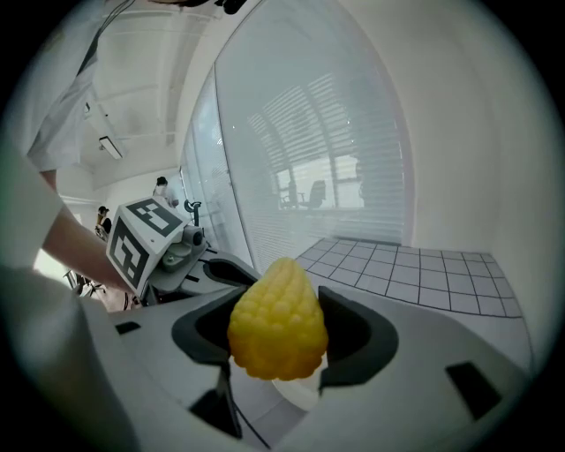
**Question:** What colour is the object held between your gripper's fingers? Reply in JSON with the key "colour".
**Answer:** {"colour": "yellow"}

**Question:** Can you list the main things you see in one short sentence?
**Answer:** I see a piece of corn in my gripper, a device with black-and-white markers, a tiled surface, a large glass panel and some people in the background.

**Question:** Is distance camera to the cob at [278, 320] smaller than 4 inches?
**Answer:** Yes

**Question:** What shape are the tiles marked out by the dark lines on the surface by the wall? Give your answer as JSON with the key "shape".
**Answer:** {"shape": "square"}

